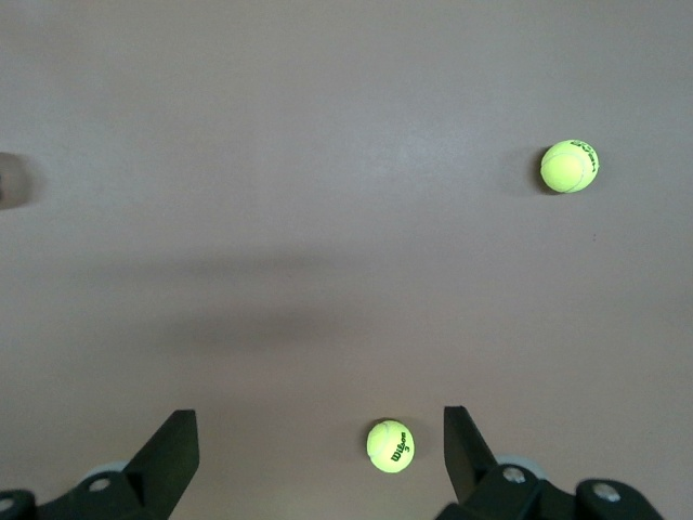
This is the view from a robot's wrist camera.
what is distance of point [242, 242] to the camera
Round it. Reply in plain English.
That's 58 centimeters.
Depth of point [645, 208] from the viewer? Round it. Reply in plain English.
Close to 58 centimeters.
How far would I have to move to get from point [97, 300] to point [575, 245] in a straight line? Round it. Reply in plain English.
My estimate is 68 centimeters.
How much distance separates the camera from point [560, 69]? Round it. Reply in plain English.
That's 55 centimeters.
